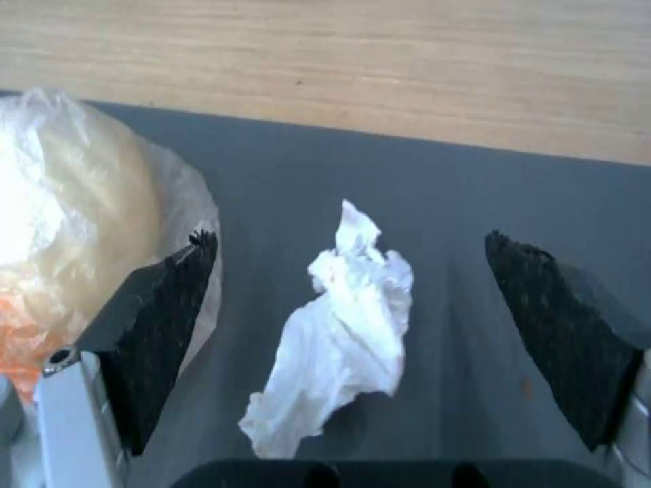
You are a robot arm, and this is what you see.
**Question:** So how far is point (x=468, y=232) from point (x=382, y=32)? (in centimetres) Roughly is fine.
**Answer:** 16 centimetres.

**Question:** Please report the distance between the lens and point (x=481, y=280). (in centimetres) Roughly is fine.
**Answer:** 14 centimetres.

**Question:** Let me know the depth of point (x=468, y=232). (in centimetres) Roughly is fine.
**Answer:** 16 centimetres.

**Question:** 13 centimetres: is point (x=343, y=131) farther than that from the camera? Yes or no?
**Answer:** Yes.

**Question:** what is distance between point (x=343, y=131) and point (x=183, y=46)
(in centimetres) Roughly is fine.
**Answer:** 14 centimetres.

**Question:** Depth reading at point (x=382, y=32)? (in centimetres) Roughly is fine.
**Answer:** 26 centimetres.

**Question:** Tell me the distance between the camera and point (x=183, y=46). (in centimetres) Roughly is fine.
**Answer:** 24 centimetres.

**Question:** How much distance separates the camera from point (x=549, y=154)? (in centimetres) Roughly is fine.
**Answer:** 18 centimetres.

